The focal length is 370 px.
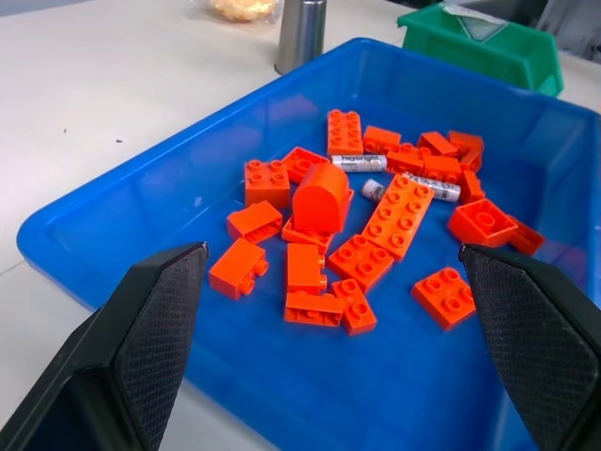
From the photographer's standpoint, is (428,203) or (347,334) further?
(428,203)

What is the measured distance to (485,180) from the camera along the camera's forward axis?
31.4cm

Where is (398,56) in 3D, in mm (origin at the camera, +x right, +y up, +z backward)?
(97, 168, -361)

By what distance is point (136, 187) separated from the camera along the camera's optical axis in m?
0.191

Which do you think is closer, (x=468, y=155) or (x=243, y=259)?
(x=243, y=259)

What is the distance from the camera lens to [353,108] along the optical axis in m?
0.381

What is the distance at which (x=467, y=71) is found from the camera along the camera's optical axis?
34.0 cm

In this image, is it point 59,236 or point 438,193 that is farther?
point 438,193

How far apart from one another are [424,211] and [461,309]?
0.247ft

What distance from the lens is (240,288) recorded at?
0.666 ft

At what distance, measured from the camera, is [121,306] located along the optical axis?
0.065 metres

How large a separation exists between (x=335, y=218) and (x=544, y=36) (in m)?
0.391

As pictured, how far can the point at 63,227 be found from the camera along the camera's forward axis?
0.537 feet

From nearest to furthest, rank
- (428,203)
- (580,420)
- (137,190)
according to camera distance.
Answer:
1. (580,420)
2. (137,190)
3. (428,203)

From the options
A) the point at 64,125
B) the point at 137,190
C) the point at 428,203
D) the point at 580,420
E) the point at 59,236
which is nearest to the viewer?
the point at 580,420

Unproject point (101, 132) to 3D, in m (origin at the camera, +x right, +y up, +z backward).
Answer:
(-0.167, 0.081, -0.311)

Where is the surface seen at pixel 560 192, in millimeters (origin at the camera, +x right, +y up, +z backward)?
(199, 27, -279)

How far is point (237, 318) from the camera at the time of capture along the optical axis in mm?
198

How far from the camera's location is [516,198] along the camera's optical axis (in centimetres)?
30.1

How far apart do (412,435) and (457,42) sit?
358 mm

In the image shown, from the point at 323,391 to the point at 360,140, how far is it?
21.2 centimetres

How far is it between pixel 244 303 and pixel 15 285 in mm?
122
